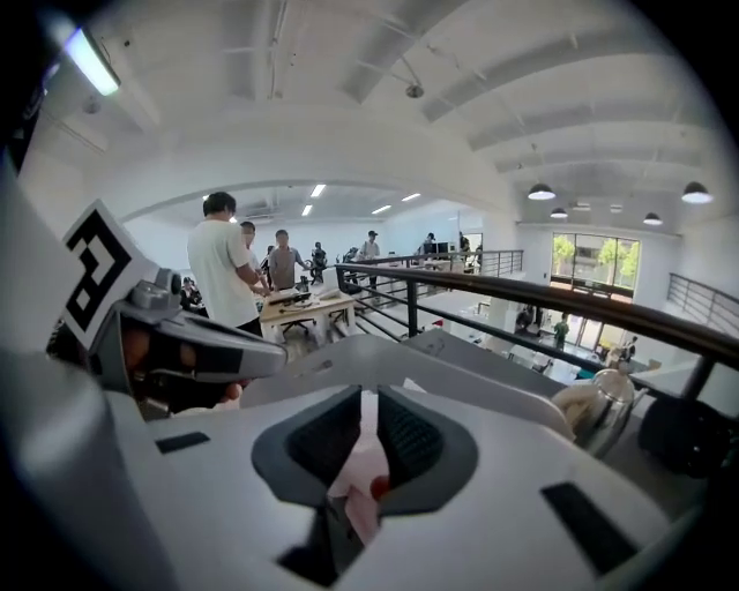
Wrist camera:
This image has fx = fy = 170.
Taking depth into account, what's the distance between the wooden desk at (293, 311) and the surface at (247, 313) in centimetres? Leave out the unit.
=> 35
What's the range from the camera to the wooden desk at (293, 311) in centimetres? Leave out the unit.
=> 131
What is the Euclidean distance between the surface at (489, 157) and the surface at (304, 158) in centimetres? Leave out the unit.
=> 445
Of the two, the surface at (489, 157) and the surface at (314, 308), which one is farther back?
=> surface at (489, 157)
Does the surface at (456, 279) or the surface at (334, 179) sit farther from the camera?
=> surface at (334, 179)
Estimate the distance from the camera to the surface at (270, 298). Use centimetres. Leave out the unit.
=> 176
